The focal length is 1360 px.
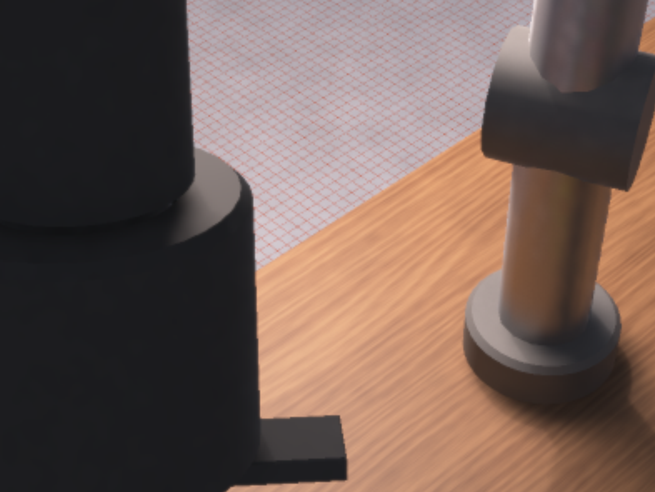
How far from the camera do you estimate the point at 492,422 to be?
0.84 metres

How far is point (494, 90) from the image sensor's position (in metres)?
0.73

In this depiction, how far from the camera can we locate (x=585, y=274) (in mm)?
806

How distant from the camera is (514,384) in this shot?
842mm

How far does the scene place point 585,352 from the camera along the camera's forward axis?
32.92 inches

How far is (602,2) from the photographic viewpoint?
682 mm

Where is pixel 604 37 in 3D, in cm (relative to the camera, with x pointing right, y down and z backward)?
(14.1, -10.6, -69.4)

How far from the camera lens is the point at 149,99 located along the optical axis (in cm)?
23.9

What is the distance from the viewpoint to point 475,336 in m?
0.85

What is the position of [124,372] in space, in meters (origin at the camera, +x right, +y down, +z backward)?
(-0.036, 0.023, -0.244)

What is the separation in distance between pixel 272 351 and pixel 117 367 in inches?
25.43

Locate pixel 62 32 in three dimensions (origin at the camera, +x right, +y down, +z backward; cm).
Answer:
(-4.4, -3.5, -22.6)

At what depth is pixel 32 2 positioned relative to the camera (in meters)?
0.22
